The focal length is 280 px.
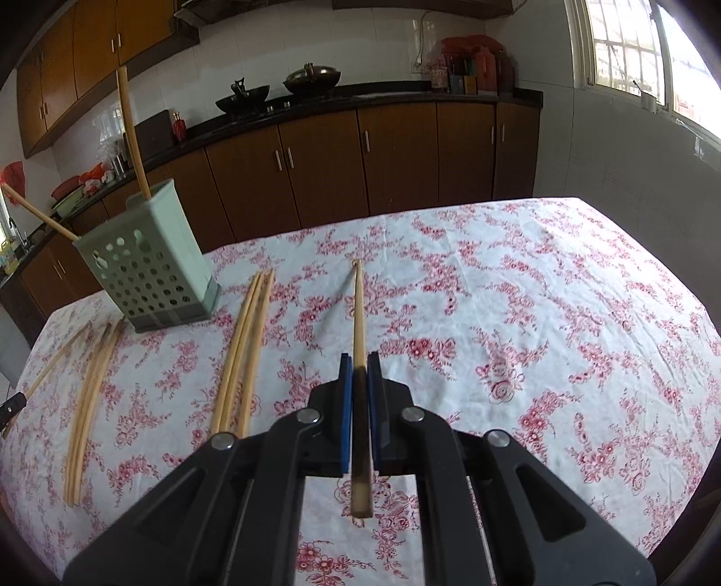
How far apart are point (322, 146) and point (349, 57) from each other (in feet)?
2.75

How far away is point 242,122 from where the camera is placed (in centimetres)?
111.5

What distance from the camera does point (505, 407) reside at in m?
0.17

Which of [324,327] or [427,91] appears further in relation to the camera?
[427,91]

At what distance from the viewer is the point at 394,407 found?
86 millimetres

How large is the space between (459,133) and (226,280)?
1.45 metres

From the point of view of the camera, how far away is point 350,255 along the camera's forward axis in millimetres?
325

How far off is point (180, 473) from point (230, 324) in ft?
0.74

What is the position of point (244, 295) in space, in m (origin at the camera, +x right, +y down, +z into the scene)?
(-0.129, 0.001, 0.291)

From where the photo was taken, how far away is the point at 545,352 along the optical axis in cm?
19.1

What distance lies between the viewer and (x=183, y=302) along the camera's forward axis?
252mm

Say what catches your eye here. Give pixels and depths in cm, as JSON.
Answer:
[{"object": "holder", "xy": [149, 271], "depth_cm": 21.7}]

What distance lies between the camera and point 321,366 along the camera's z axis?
21.4 centimetres

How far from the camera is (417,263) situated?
0.982 ft

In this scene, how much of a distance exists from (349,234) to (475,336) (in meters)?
0.22

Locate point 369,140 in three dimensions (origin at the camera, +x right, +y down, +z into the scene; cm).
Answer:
(5.1, -76.2, 122.7)

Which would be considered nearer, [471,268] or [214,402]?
[214,402]
